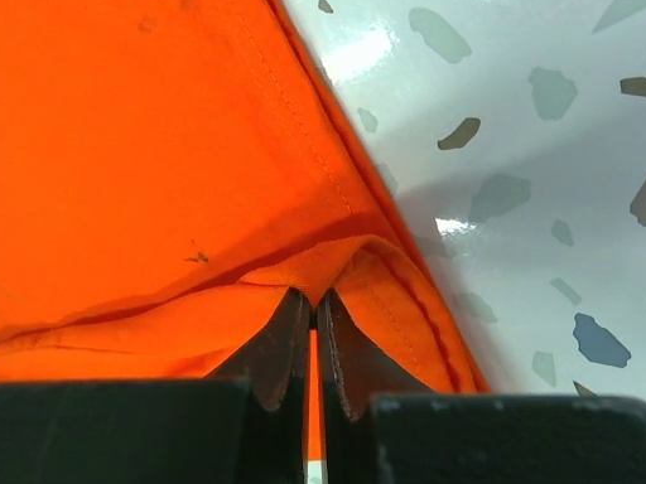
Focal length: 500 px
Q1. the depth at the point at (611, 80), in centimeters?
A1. 11.9

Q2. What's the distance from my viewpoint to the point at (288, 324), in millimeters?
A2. 106

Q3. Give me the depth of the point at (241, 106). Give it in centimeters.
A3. 17.0

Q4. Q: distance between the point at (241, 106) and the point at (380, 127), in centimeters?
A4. 5.0

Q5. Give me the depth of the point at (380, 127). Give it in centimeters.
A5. 15.3

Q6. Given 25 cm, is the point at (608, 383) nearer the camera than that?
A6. Yep.

